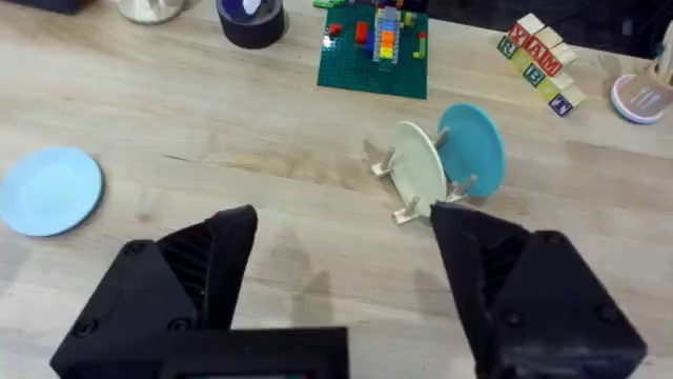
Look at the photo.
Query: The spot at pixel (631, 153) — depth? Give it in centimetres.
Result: Approximately 55.4 cm.
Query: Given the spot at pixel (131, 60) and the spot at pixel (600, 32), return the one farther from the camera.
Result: The spot at pixel (600, 32).
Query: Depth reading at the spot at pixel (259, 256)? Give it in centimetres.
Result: Approximately 46.2 cm.
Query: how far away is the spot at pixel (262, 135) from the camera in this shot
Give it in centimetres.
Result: Approximately 52.0 cm.
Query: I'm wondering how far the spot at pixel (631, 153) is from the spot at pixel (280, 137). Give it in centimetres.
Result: Approximately 50.3 cm.
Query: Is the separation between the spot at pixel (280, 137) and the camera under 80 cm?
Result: Yep.
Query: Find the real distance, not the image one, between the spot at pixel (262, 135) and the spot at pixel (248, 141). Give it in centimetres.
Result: Approximately 2.0 cm.
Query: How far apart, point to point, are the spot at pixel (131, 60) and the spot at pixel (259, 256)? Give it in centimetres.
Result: Approximately 34.1 cm.
